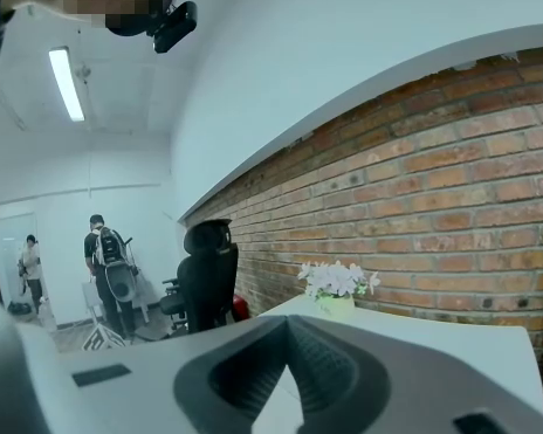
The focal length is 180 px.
point <149, 131> camera distance (feet):
9.5
point <172, 116> minus point <383, 94> depth (feet):
7.2
measured depth of point <405, 167> (feet):
1.4
farthest of point <412, 163> and point <157, 145>:
point <157, 145>
